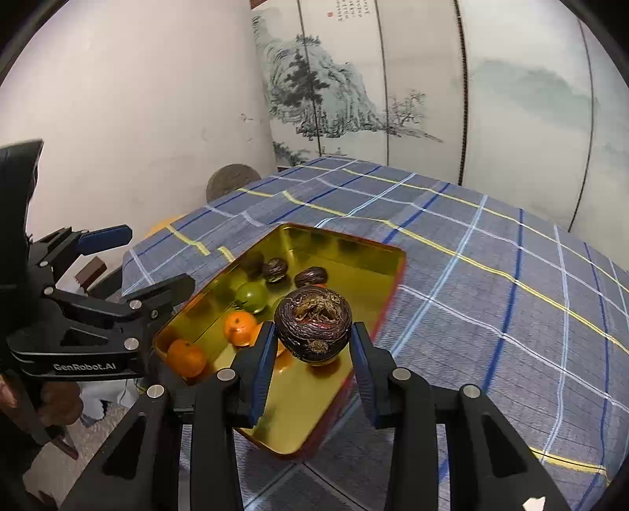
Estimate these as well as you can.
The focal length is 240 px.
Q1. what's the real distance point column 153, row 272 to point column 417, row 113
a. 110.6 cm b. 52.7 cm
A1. a. 110.6 cm

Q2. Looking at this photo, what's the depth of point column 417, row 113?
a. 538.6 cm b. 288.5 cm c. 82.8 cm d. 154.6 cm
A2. c. 82.8 cm

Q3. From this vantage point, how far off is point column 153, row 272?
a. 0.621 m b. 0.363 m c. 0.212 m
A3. b. 0.363 m

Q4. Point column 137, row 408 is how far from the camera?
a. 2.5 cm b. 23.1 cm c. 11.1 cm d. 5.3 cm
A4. d. 5.3 cm

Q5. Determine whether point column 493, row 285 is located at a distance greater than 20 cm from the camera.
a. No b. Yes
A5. b. Yes

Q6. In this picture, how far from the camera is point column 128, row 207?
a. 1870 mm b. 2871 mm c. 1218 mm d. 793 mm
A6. c. 1218 mm

